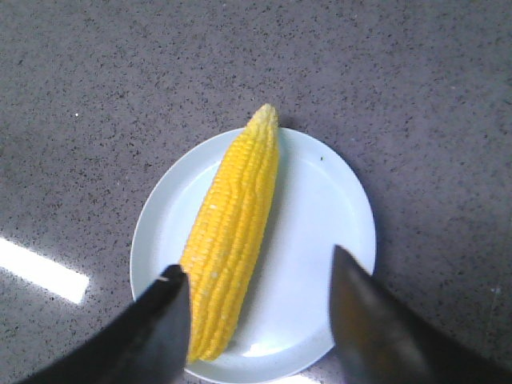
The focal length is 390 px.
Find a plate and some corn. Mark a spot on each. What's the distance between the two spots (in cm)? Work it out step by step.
Plate: pixel (321, 211), depth ≈ 28.6 cm
Corn: pixel (221, 252), depth ≈ 25.2 cm
Offset in the image plane ≈ 7.4 cm
Depth offset = 28.6 − 25.2 = 3.4 cm
Total distance = √(offset in the image plane² + depth offset²) = √(7.4² + 3.4²) = 8.1 cm
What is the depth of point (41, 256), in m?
0.365
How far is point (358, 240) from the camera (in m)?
0.262
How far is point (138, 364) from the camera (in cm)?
7.2
